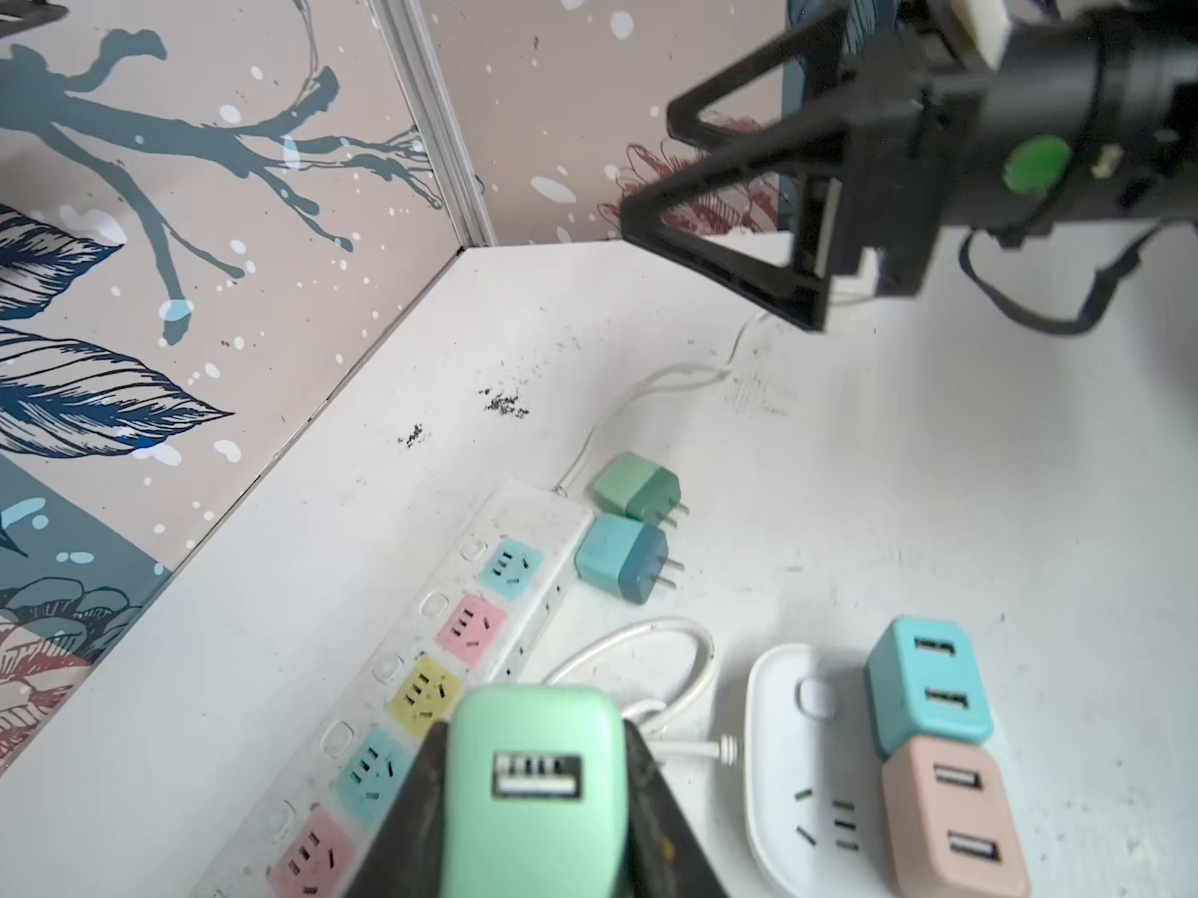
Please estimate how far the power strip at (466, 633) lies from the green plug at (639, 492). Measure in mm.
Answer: 138 mm
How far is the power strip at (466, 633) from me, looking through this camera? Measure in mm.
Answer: 308 mm
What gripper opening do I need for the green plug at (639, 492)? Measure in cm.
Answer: 5.5 cm
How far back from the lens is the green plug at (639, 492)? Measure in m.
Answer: 0.342 m
